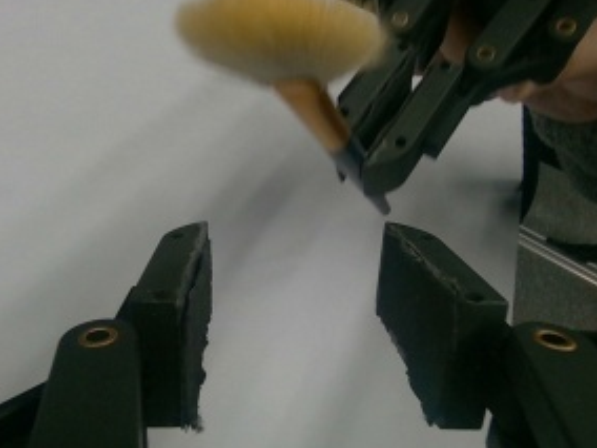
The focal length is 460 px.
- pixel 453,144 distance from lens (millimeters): 373
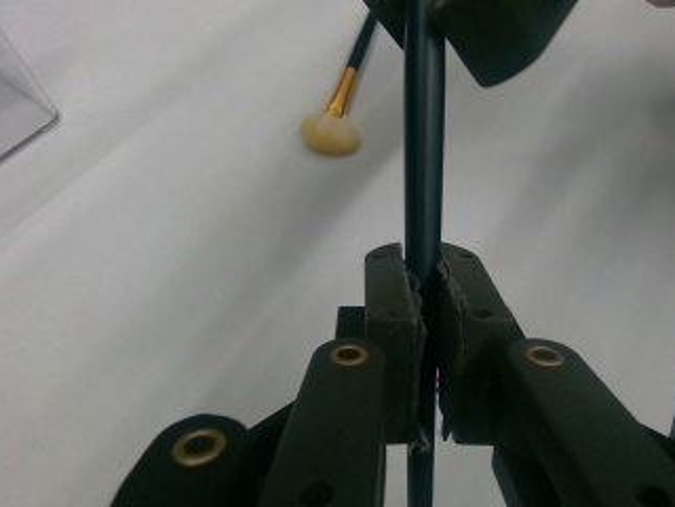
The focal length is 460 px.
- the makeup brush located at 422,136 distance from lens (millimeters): 80
